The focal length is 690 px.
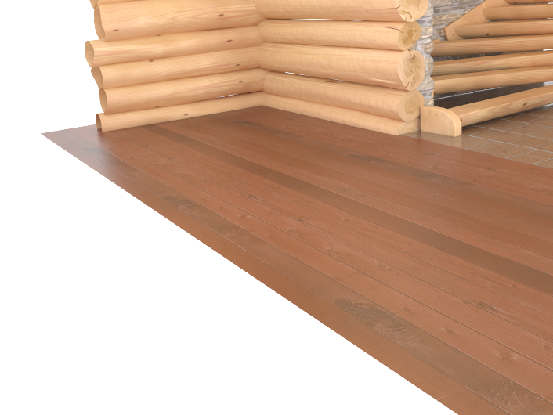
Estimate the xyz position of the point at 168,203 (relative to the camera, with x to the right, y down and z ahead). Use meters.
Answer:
(-0.90, -0.03, 5.82)

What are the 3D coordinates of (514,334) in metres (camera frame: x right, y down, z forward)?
(1.14, 0.61, 3.27)

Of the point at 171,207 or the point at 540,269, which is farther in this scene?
the point at 171,207

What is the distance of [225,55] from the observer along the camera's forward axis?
381 inches

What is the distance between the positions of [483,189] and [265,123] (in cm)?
387

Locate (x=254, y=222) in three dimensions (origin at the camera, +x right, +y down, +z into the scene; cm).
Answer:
(-16, 11, 517)

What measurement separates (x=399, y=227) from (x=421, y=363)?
1.81 m

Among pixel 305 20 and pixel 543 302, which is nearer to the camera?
pixel 543 302

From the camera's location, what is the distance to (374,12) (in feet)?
24.5

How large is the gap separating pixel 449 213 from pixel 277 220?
1.26 meters

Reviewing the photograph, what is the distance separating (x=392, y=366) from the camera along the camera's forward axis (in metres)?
3.10

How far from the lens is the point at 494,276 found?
154 inches

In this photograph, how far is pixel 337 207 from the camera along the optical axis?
5.34 metres

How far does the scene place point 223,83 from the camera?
9714 millimetres

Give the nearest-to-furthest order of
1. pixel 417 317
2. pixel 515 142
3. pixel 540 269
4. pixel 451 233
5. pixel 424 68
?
pixel 417 317
pixel 540 269
pixel 451 233
pixel 515 142
pixel 424 68

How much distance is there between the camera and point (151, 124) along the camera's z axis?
9.32m

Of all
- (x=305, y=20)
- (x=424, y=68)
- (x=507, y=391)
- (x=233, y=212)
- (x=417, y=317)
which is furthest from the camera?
(x=305, y=20)

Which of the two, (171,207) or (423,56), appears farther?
(423,56)

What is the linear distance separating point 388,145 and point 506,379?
14.6 feet

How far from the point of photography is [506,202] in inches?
202

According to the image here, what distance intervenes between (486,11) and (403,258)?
6211mm

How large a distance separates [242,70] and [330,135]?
2654 millimetres

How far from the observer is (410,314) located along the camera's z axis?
3.57m
